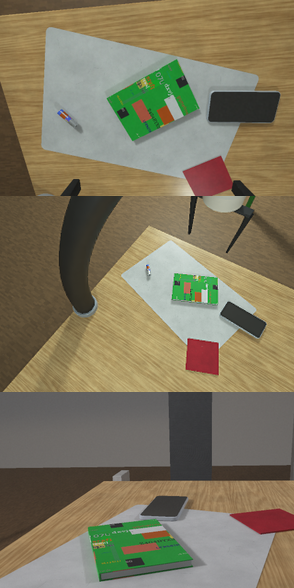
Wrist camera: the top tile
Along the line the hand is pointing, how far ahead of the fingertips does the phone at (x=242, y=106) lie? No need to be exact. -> 251 mm
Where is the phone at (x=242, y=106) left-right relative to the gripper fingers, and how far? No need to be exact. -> Right 207 mm
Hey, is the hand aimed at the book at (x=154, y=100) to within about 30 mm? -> Yes
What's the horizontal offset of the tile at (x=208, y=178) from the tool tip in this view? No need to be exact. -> Right 159 mm
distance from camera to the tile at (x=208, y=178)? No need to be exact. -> 413 mm
